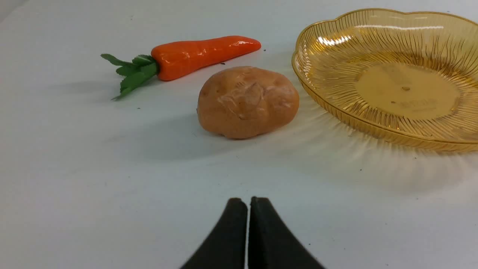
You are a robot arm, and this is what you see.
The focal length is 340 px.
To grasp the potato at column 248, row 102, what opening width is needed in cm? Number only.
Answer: 9.1
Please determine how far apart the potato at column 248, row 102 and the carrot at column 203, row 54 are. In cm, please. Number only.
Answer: 15.0
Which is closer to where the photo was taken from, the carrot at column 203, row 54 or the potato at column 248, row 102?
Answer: potato
